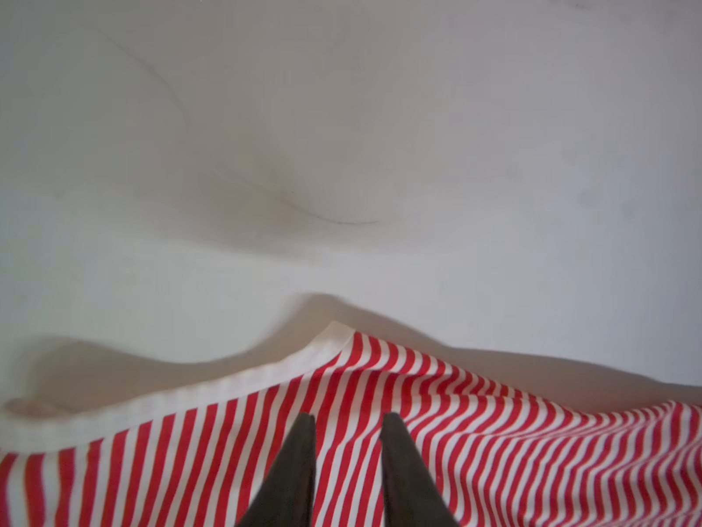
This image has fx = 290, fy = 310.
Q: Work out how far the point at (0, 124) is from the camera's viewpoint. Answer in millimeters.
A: about 123 millimeters
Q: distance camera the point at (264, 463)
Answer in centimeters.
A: about 15 centimeters
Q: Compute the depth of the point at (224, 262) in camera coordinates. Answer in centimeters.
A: about 14 centimeters
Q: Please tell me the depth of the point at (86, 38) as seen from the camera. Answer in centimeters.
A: about 12 centimeters
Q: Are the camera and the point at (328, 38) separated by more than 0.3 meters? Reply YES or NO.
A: NO
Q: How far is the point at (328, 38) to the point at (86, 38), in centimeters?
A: about 10 centimeters
